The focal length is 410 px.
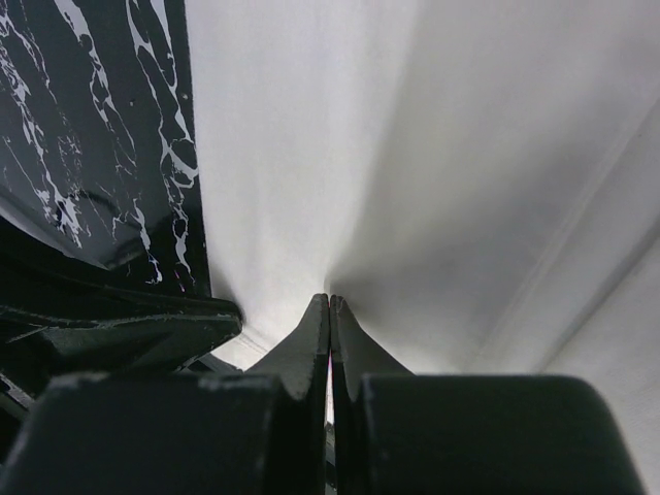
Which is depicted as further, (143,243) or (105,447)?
(143,243)

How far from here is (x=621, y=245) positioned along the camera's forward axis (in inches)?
3.62

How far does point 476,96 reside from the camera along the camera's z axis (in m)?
0.094

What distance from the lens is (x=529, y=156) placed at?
94mm

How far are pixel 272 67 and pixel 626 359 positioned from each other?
12.9 centimetres

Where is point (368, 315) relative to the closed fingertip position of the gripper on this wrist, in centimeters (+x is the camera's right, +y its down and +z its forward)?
(1.5, 0.4, 0.1)

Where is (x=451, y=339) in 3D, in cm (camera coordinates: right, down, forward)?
(3.9, 2.9, 13.3)

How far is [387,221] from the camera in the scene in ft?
0.412

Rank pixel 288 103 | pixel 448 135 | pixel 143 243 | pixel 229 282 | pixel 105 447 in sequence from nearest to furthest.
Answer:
pixel 105 447 < pixel 448 135 < pixel 288 103 < pixel 229 282 < pixel 143 243

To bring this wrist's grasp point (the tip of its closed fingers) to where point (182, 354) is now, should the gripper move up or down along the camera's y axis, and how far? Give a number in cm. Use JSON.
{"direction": "down", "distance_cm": 2.9}

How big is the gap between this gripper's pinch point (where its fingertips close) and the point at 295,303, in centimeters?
2.9

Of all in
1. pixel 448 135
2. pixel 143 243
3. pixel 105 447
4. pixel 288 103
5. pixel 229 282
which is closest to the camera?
pixel 105 447

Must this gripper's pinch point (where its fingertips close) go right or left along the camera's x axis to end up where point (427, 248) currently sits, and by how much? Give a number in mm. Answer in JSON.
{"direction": "right", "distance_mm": 30}

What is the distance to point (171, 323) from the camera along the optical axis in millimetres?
176

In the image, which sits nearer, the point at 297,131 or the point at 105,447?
the point at 105,447

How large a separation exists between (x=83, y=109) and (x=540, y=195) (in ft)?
0.710

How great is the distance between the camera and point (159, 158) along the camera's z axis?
18.5 centimetres

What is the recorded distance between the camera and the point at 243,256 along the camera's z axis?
0.584ft

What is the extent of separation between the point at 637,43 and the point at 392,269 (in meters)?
0.083

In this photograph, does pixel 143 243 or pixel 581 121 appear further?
pixel 143 243

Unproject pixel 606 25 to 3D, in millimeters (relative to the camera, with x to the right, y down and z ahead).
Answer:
(52, -43, 76)

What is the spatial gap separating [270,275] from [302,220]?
0.038m

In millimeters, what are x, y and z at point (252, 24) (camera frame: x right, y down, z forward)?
(-24, -68, 119)

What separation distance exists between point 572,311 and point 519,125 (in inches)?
2.03

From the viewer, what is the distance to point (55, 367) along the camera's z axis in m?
0.158

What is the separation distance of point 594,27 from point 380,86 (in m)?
0.048

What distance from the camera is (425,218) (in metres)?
0.117
